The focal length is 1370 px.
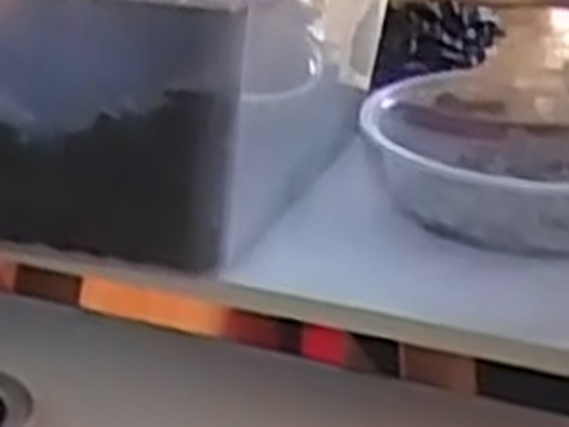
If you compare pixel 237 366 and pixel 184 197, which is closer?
pixel 184 197

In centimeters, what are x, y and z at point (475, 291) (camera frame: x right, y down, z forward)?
(9.2, 3.8, 65.9)

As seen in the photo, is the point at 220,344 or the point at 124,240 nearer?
the point at 124,240

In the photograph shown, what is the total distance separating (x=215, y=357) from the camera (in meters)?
0.712

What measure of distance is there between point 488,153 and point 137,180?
0.265 metres

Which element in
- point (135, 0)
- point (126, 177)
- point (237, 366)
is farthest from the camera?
point (237, 366)

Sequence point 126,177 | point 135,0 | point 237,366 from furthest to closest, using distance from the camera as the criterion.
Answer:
point 237,366, point 126,177, point 135,0

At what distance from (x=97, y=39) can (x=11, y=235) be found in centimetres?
13.1

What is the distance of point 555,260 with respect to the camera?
26.18 inches

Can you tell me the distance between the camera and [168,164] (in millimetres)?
608

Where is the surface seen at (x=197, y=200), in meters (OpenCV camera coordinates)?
(-0.039, -0.006, 0.614)

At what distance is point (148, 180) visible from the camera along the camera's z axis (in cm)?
61.5

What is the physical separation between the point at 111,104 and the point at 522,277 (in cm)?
21.5

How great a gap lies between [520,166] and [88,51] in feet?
0.952

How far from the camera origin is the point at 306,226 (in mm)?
711

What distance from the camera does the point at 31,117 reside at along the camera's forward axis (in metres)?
0.617

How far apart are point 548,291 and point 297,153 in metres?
0.151

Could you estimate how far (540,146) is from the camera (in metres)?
0.777

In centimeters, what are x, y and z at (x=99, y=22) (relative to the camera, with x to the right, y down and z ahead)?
(-7.7, -7.9, 57.0)

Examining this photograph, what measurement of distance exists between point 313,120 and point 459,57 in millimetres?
234

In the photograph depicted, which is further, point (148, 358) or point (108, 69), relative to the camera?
point (148, 358)

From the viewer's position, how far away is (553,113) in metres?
0.856

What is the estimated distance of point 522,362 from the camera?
595mm
